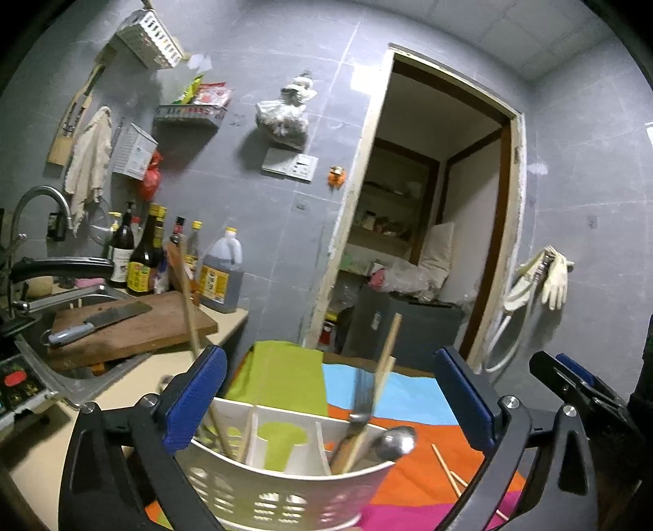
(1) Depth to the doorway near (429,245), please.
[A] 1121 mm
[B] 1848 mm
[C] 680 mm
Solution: B
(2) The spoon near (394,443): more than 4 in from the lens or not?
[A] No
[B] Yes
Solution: B
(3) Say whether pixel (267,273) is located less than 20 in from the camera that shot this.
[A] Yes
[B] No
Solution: B
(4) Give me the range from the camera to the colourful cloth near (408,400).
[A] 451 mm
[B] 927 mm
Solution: A
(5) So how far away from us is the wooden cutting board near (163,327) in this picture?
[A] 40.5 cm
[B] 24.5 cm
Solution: A
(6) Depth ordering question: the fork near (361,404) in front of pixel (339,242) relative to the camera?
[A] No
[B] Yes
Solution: B
